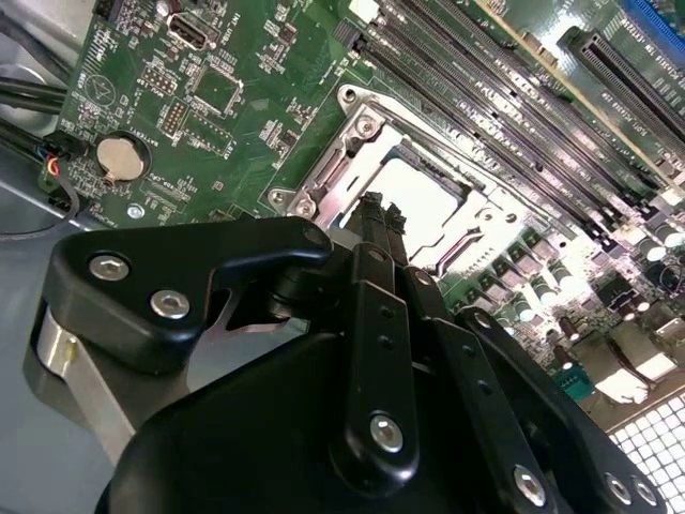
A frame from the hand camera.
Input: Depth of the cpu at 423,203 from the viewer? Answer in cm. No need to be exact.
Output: Depth: 19 cm.
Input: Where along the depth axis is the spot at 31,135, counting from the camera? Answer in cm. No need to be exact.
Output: It's roughly 20 cm from the lens.
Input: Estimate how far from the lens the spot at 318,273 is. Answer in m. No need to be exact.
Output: Maybe 0.11 m.
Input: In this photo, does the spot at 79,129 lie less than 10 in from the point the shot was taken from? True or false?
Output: true
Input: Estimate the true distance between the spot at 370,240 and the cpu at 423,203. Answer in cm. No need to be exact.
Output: Roughly 6 cm in a straight line.
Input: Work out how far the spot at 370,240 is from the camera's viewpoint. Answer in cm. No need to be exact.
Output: That's 13 cm.
